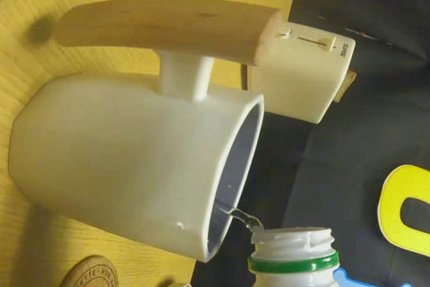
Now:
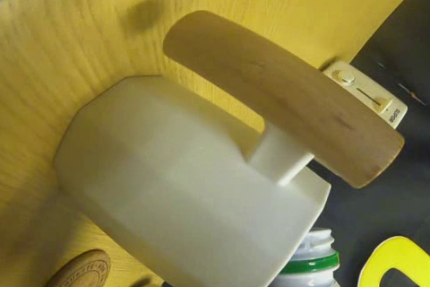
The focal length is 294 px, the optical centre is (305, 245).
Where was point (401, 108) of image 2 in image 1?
[349, 43]
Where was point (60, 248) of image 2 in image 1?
[54, 260]
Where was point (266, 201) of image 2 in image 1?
[185, 119]
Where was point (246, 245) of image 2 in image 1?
[180, 164]
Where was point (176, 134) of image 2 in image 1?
[93, 100]
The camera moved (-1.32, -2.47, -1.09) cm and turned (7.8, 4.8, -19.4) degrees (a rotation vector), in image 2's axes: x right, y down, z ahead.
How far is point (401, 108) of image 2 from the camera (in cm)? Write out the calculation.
In image 1: (349, 43)
Lens distortion: too large to triangulate
Estimated depth: about 42.2 cm
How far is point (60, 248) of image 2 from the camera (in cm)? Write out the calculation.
In image 1: (54, 260)
Lens distortion: too large to triangulate
Estimated depth: about 11.3 cm
